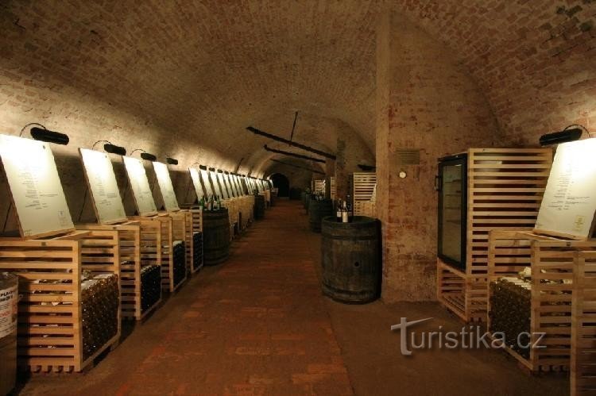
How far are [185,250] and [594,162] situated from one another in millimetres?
5092

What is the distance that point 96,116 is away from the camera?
405cm

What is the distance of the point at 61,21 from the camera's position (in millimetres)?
2875

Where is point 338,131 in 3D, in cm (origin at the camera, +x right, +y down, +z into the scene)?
(135, -220, 977)

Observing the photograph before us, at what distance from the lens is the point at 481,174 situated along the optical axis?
3.19m

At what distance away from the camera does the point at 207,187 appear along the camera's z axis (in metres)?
8.71

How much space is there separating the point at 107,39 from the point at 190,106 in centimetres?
282

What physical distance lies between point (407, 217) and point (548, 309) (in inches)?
69.0

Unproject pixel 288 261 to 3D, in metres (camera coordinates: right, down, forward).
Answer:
(-0.18, 1.28, 5.97)

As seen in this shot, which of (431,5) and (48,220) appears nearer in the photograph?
(48,220)

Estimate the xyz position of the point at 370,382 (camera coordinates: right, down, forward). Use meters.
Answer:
(0.56, 1.42, 2.28)

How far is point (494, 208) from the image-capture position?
3.33m

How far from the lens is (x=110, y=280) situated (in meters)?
2.78

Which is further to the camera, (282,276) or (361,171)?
(361,171)

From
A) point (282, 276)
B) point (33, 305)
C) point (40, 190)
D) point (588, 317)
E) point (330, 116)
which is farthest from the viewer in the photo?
point (330, 116)

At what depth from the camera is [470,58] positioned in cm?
365

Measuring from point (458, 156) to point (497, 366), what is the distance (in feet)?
6.80

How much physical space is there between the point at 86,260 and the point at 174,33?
313cm

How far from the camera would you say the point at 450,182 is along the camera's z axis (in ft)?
12.3

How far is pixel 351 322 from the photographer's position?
331cm

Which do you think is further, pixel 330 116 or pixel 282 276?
pixel 330 116

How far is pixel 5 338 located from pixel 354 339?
9.05 ft

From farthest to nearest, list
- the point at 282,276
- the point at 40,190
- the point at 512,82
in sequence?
the point at 282,276 → the point at 512,82 → the point at 40,190
